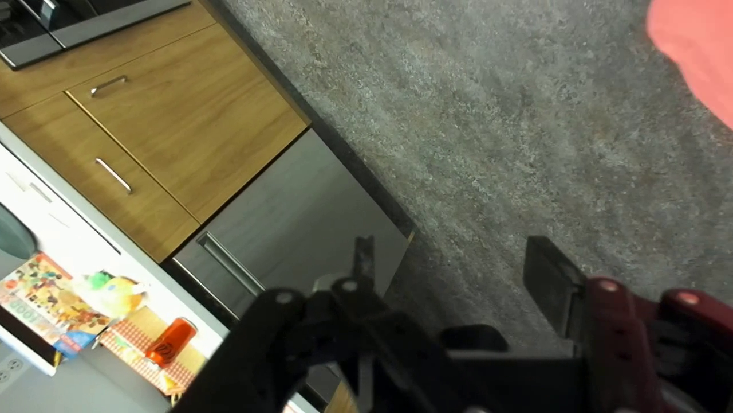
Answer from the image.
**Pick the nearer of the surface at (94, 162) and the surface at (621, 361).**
surface at (621, 361)

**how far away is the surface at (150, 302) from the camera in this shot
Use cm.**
115.3

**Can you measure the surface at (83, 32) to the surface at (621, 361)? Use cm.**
142.4

